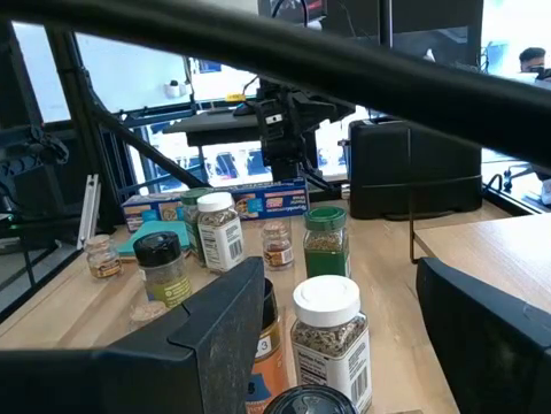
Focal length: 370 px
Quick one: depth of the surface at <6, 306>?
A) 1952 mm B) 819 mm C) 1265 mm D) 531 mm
D)
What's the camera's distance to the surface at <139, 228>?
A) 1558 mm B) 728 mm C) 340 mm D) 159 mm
B)
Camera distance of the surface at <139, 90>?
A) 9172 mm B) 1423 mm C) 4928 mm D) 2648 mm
D)
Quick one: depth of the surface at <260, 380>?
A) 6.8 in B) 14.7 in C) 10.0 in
C)
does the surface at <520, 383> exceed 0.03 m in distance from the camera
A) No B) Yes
B)
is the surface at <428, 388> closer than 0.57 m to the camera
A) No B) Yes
B)
